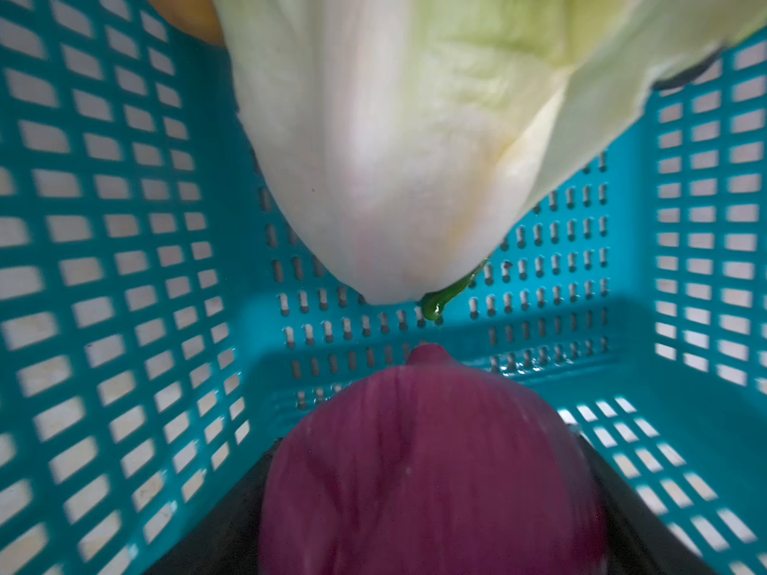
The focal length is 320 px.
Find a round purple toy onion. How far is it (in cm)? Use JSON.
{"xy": [426, 473], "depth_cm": 5.5}
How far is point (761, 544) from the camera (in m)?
0.11
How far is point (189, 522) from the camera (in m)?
0.06
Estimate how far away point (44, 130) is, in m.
0.08
